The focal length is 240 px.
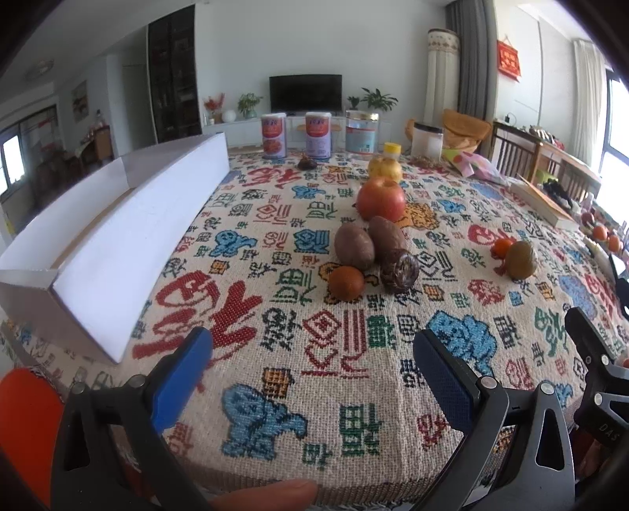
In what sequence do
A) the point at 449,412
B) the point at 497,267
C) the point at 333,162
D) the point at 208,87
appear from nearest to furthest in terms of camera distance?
the point at 449,412
the point at 497,267
the point at 333,162
the point at 208,87

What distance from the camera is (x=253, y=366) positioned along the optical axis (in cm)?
16.7

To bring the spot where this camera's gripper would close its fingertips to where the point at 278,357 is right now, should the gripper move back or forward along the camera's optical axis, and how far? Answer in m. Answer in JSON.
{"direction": "forward", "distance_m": 0.043}

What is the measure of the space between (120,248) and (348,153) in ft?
1.838

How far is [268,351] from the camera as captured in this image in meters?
0.178

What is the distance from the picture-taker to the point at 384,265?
0.210 meters

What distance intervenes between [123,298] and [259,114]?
309.6cm

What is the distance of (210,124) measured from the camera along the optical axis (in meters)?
2.592

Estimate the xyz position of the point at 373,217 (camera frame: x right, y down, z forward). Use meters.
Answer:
(0.074, -0.051, 0.280)

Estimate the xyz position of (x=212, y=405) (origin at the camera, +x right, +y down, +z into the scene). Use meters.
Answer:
(-0.070, 0.103, 0.139)

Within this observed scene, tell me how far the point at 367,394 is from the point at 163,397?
0.134m

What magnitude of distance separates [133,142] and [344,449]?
4.804m

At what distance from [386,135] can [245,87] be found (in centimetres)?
187.0

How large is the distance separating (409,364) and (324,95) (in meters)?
3.042

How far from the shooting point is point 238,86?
2373 millimetres

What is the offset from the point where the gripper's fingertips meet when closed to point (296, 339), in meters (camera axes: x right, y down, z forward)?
(-0.012, 0.028, 0.056)

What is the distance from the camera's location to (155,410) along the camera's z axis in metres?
0.052

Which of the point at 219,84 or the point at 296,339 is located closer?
the point at 296,339

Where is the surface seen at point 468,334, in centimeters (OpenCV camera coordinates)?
(14.2, 6.7, 17.9)

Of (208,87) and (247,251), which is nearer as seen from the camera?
(247,251)

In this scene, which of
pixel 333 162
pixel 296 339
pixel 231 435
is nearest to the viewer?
pixel 231 435

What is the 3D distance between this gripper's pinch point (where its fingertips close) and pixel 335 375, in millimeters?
60

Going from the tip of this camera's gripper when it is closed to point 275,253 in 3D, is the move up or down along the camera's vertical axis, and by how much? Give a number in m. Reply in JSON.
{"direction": "up", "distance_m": 0.043}

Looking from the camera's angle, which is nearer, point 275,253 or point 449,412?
point 449,412

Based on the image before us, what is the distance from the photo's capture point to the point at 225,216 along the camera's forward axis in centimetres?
34.8

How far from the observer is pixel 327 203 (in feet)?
1.230

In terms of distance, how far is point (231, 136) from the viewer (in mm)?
2649
